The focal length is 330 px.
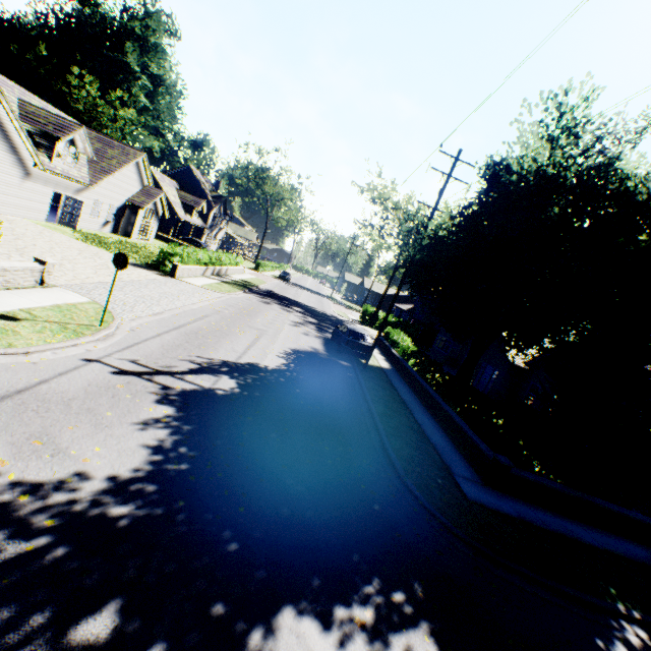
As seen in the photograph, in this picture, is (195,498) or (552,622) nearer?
(195,498)

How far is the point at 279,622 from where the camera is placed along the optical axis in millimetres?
3969

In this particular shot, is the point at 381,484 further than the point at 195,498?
Yes

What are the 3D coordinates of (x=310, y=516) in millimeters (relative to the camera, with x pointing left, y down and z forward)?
(265, 3429, 5852)

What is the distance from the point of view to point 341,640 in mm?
4047

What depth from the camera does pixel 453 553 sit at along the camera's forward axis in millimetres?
6395

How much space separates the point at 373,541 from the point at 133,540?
3.90 meters

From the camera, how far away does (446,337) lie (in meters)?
36.4

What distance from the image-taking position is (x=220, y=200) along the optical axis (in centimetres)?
5206

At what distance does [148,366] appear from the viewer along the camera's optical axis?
28.8 feet

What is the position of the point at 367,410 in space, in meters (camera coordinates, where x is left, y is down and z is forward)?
(-1.59, 3.20, 12.25)

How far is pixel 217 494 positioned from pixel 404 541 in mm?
3617

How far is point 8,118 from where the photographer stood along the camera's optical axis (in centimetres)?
1769

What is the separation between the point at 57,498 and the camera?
4336 mm

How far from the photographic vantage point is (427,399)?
15.8m

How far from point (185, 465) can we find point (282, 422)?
3.20 metres

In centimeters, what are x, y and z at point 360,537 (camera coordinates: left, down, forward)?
(-63, 380, 584)

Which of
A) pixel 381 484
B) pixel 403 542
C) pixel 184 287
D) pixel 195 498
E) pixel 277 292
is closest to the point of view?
pixel 195 498

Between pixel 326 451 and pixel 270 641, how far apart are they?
4554 millimetres

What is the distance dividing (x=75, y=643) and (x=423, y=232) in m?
15.9

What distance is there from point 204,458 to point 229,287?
2151 cm

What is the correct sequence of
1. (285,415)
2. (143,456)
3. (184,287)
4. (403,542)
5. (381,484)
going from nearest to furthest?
(143,456) → (403,542) → (381,484) → (285,415) → (184,287)

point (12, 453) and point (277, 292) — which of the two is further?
point (277, 292)
